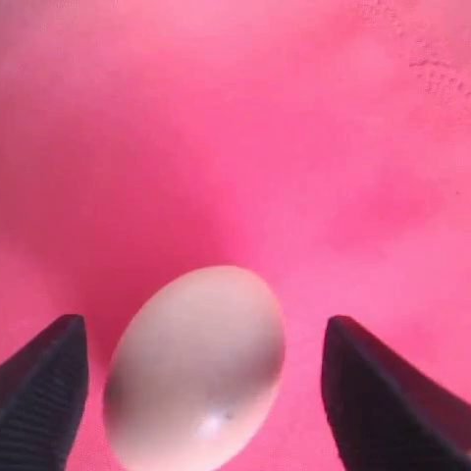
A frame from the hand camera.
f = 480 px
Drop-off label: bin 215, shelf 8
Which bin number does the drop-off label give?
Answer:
The label gives bin 215.
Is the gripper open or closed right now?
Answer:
Open
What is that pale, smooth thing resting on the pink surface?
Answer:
An egg
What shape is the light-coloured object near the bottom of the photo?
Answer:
It is a rounded oval.
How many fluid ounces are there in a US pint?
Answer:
16 fluid ounces
